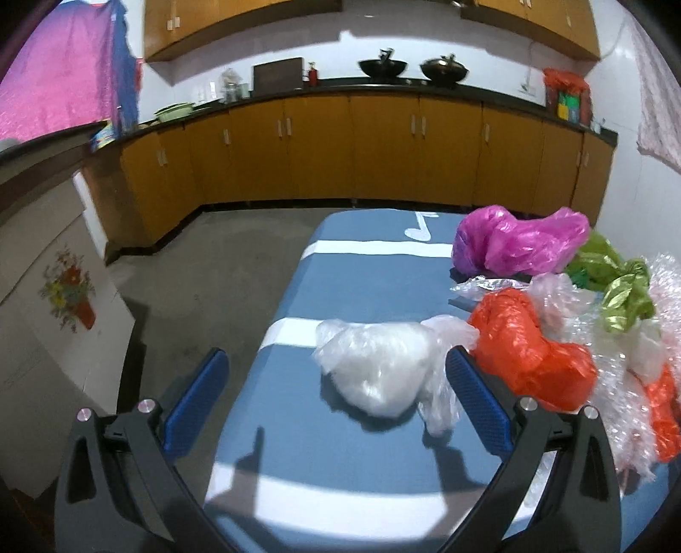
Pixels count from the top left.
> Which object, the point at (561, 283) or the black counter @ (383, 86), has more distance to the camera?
the black counter @ (383, 86)
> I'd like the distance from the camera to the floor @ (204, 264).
approx. 48.2 inches
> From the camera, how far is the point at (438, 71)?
approx. 43.7 inches
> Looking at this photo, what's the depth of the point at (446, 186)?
approx. 55.3 inches
